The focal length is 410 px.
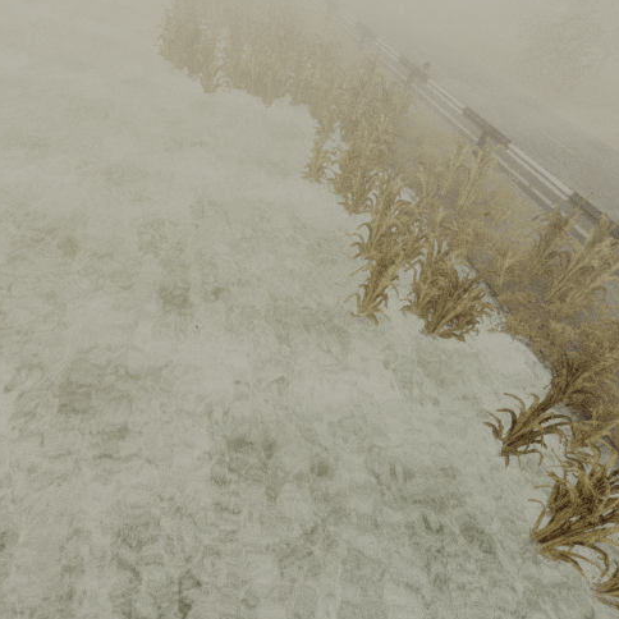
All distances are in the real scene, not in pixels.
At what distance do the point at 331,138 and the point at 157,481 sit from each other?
10.8 meters

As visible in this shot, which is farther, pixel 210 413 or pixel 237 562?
pixel 210 413

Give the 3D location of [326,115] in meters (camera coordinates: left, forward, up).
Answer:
(-0.47, 11.38, 5.58)

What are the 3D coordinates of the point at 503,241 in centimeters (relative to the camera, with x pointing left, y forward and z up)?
(-442, 947, 160)

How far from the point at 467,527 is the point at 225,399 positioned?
351 centimetres

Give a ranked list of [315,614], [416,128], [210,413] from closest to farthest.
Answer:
1. [315,614]
2. [210,413]
3. [416,128]

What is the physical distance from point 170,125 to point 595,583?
12.2 meters

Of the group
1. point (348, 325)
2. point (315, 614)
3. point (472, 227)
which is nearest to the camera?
point (315, 614)

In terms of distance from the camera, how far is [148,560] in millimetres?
4385

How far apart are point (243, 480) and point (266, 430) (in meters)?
0.72

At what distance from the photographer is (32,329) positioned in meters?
5.79

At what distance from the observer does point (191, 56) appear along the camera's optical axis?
12275 millimetres

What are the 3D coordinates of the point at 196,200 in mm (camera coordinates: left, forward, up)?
(2520, 8795, 2438)

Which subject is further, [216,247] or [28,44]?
[28,44]

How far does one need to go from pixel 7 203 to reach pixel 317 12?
22425 mm

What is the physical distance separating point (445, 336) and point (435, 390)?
92 centimetres

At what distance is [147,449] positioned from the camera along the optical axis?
5.11 m

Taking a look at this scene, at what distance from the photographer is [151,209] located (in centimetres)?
823

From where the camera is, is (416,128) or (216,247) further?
(416,128)

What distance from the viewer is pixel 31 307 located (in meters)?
6.02

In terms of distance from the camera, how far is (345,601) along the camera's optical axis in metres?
4.60

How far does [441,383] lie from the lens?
6.98 meters

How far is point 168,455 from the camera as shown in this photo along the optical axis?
16.8ft
